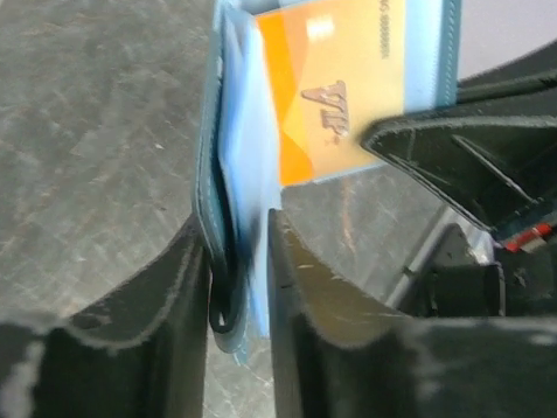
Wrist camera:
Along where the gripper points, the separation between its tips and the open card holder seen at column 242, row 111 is 0.4 in.
